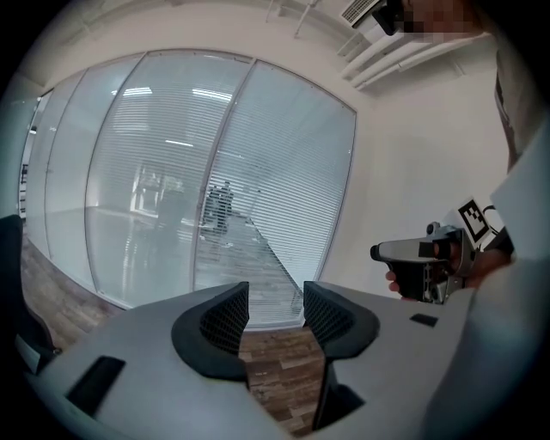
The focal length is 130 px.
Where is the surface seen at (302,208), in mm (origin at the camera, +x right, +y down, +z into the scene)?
(205, -90, 1000)

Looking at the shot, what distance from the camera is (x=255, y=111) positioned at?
77.2cm

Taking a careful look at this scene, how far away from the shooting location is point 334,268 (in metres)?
1.171

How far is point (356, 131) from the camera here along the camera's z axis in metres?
1.030

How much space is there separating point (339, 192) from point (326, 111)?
0.753 m

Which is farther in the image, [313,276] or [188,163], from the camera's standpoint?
[313,276]

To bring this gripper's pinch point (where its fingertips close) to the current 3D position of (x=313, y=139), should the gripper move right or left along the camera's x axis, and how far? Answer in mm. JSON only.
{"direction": "right", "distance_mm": 294}

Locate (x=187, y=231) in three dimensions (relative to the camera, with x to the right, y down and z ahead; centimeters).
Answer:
(-58.2, 7.8, 76.1)

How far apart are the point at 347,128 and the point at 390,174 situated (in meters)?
0.601

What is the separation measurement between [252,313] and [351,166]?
1.644 meters

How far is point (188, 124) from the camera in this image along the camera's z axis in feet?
2.124

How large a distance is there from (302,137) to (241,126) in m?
0.465

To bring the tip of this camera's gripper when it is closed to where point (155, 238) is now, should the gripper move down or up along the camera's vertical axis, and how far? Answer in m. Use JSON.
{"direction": "down", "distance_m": 0.074}

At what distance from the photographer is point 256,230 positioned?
3.026ft

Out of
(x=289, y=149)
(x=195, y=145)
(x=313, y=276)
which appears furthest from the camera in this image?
(x=313, y=276)

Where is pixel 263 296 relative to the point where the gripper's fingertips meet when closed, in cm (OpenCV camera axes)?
(-11.7, 62.0, 92.2)

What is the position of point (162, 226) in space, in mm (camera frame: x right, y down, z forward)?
(-755, 44, 706)

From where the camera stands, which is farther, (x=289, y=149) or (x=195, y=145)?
(x=289, y=149)

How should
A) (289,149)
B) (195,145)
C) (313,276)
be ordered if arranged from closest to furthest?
(195,145) < (289,149) < (313,276)

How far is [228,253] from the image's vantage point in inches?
34.76

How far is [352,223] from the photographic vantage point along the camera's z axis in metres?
1.158

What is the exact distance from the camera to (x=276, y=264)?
1.014 m

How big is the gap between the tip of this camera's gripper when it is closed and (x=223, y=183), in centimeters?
83.7

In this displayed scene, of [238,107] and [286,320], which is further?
[286,320]

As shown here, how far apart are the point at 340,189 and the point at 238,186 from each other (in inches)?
34.24

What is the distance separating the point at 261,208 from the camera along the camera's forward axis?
0.910 metres

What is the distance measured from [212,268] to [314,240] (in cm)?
85.0
